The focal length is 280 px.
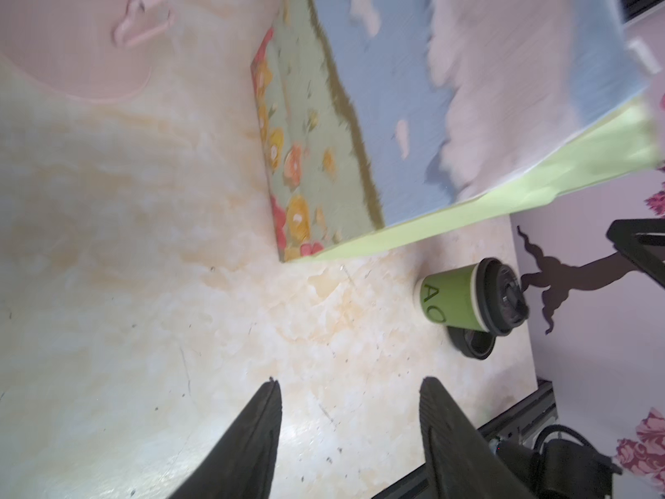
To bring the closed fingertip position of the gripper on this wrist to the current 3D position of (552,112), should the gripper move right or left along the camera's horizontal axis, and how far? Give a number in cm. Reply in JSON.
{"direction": "right", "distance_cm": 7.4}

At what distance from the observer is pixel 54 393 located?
19.2cm

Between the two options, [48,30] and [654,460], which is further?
[654,460]

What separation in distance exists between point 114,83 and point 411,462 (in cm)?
47.3

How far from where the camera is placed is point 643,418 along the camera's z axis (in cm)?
51.8

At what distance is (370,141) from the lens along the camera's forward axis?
17.4cm

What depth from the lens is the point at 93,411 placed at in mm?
201

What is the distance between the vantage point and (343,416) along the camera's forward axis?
1.014 ft

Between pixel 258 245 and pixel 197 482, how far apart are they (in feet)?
0.77

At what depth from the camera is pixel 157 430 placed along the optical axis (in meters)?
0.22

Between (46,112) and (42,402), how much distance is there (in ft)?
0.60

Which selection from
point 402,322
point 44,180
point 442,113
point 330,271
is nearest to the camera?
point 442,113

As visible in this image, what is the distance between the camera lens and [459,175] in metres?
0.13

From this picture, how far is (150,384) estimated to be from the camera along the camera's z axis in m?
0.22

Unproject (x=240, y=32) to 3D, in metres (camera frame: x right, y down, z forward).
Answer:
(-0.102, -0.226, 0.308)

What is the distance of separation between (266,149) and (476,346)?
0.40 metres

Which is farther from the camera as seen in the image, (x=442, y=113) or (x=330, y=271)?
(x=330, y=271)

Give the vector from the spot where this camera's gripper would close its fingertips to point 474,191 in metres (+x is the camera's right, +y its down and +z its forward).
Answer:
(0.062, -0.072, 0.029)

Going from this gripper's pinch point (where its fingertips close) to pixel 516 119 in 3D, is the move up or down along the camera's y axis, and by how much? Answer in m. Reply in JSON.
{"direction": "up", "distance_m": 0.096}

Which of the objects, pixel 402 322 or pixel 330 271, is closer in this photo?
pixel 330 271

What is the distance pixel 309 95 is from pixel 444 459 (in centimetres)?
22.8

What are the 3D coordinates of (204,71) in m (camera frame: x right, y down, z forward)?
(-0.126, -0.166, 0.279)

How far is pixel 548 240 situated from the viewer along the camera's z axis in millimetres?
656

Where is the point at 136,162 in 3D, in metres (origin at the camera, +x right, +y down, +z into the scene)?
(-0.159, -0.067, 0.235)

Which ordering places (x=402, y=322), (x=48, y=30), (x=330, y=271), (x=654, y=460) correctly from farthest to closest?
1. (x=654, y=460)
2. (x=402, y=322)
3. (x=330, y=271)
4. (x=48, y=30)

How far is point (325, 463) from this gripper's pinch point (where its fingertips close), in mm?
247

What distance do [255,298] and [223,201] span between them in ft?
0.30
